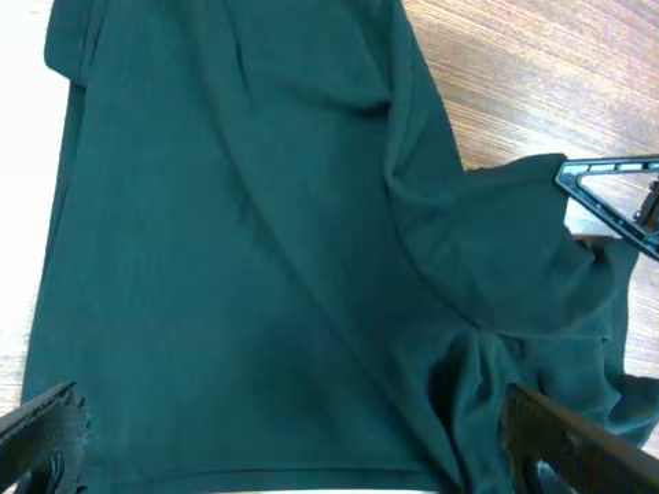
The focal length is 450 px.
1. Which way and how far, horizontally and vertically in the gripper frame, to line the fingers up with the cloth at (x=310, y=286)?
1.0 centimeters to the right, then 8.7 centimeters down
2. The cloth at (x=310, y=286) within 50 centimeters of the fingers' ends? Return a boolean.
True
